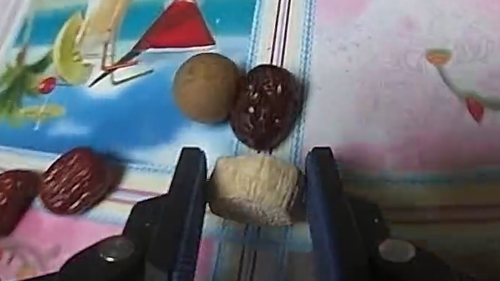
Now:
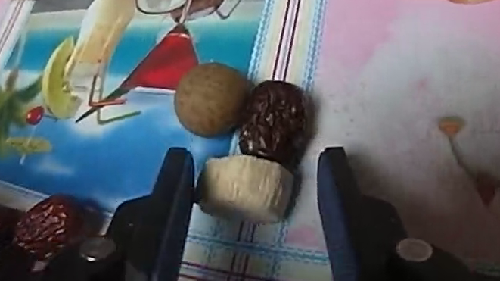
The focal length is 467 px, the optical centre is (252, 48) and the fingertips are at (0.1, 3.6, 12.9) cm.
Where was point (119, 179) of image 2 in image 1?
[137, 131]
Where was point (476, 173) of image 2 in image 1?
[465, 94]
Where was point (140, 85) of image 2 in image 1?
[151, 47]
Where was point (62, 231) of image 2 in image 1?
[87, 178]
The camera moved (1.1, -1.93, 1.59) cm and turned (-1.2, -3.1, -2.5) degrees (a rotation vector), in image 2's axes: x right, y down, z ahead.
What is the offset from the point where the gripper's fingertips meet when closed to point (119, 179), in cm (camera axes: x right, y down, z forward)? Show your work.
Match in image 1: (137, 131)
Lens distortion: too large to triangulate
Estimated depth ≈ 14.7 cm
Right of the camera ≈ -4.4 cm
Down from the camera ≈ 4.4 cm
Offset = (right, down, depth) - fingertips = (-4.4, 4.4, 14.7) - (0.1, 3.6, 12.9) = (-4.5, 0.8, 1.8) cm
Would the fingertips close on that exact spot? no
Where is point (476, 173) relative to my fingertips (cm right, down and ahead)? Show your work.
Match in image 1: (465, 94)
Lens distortion: too large to triangulate
Estimated depth ≈ 11.5 cm
Right of the camera ≈ 6.2 cm
Down from the camera ≈ 3.5 cm
Offset = (right, down, depth) - fingertips = (6.2, 3.5, 11.5) - (0.1, 3.6, 12.9) = (6.1, -0.1, -1.4) cm
Would the fingertips close on that exact spot? no
